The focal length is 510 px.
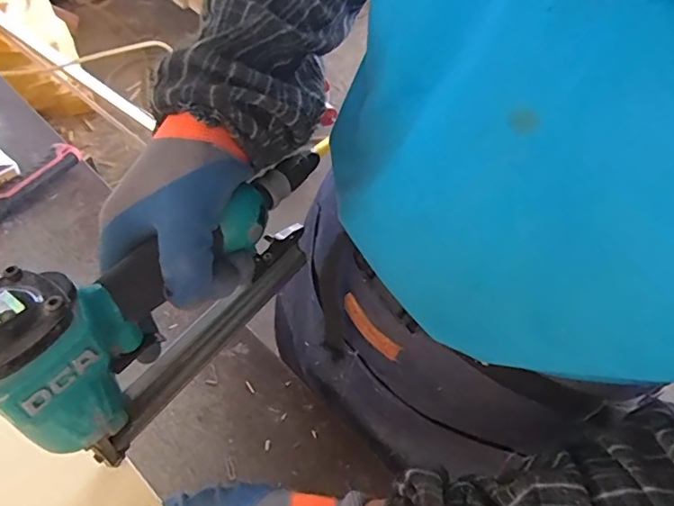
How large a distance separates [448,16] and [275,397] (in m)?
0.405

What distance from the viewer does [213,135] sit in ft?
1.009

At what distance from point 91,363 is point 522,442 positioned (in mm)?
319

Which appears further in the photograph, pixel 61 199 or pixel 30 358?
pixel 61 199

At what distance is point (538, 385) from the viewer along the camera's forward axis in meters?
0.349

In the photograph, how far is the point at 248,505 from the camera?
32.1cm

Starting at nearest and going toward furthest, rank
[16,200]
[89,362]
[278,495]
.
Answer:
1. [89,362]
2. [278,495]
3. [16,200]

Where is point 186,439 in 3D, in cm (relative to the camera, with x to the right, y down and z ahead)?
(-14.4, 17.9, 49.0)

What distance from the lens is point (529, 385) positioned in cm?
35.2

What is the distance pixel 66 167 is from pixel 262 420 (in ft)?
1.401

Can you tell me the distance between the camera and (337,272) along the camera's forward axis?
15.94 inches

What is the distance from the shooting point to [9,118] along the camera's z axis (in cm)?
72.8

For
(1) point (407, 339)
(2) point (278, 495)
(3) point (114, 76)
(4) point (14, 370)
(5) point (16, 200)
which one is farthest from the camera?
(3) point (114, 76)

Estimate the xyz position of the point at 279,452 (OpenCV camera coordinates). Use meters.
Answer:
(-0.056, 0.193, 0.498)

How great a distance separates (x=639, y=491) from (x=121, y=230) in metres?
0.319

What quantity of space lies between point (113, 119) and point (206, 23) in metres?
1.710

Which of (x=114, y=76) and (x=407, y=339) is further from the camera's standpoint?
(x=114, y=76)

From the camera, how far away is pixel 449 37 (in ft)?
0.813

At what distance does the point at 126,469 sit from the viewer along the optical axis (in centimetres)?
34.8

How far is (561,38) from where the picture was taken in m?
0.200

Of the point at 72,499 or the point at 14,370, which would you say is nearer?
the point at 14,370

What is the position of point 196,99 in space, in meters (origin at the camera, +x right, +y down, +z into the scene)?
(-0.082, -0.090, 0.300)

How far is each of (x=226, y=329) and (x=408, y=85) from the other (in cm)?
21.9
